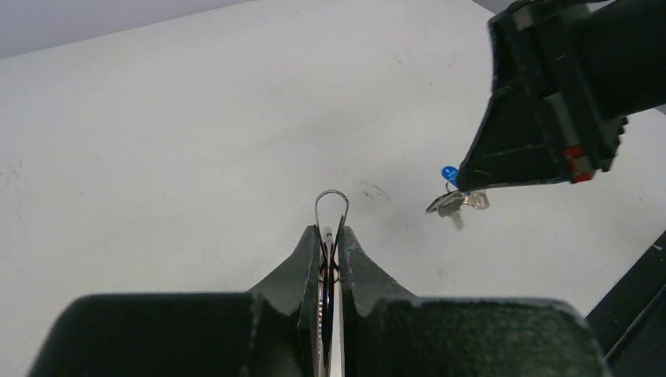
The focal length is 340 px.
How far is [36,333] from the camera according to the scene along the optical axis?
0.281 metres

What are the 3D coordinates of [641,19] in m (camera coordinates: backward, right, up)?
(-0.146, 0.131, 0.075)

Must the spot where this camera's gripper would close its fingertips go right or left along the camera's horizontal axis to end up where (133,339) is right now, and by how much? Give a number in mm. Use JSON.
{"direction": "left", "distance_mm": 17}

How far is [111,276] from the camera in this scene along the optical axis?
0.313 m

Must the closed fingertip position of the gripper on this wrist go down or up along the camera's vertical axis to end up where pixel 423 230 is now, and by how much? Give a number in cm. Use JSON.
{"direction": "down", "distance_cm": 2.4}

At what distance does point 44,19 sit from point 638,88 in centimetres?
67.8

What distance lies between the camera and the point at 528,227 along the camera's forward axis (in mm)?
385

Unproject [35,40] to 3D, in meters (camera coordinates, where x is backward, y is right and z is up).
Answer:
(-0.494, -0.442, 0.222)

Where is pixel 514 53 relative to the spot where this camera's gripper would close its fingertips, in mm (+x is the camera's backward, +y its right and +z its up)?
(-27, 94, 90)

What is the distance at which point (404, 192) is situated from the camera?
1.311 ft

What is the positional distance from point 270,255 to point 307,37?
40.3 cm

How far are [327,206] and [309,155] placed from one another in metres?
0.078

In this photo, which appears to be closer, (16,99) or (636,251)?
(636,251)

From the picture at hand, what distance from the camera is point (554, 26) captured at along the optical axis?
15.6 centimetres

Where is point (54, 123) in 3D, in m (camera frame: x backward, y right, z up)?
(-0.419, -0.352, 0.085)

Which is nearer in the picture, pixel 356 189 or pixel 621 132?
pixel 621 132

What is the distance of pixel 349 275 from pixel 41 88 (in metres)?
0.569

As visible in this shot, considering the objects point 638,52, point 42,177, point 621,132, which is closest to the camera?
point 638,52

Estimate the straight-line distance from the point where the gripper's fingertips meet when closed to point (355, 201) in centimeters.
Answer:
23.9

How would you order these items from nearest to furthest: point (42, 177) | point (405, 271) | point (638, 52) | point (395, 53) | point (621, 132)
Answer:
point (638, 52)
point (621, 132)
point (405, 271)
point (42, 177)
point (395, 53)

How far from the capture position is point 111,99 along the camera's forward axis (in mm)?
452

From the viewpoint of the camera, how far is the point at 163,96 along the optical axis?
462 millimetres

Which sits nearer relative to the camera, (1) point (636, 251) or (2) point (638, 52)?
(2) point (638, 52)

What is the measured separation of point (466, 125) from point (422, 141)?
7.8 cm

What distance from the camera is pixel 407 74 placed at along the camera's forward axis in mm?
536

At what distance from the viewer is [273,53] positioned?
542 mm

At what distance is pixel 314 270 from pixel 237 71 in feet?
1.573
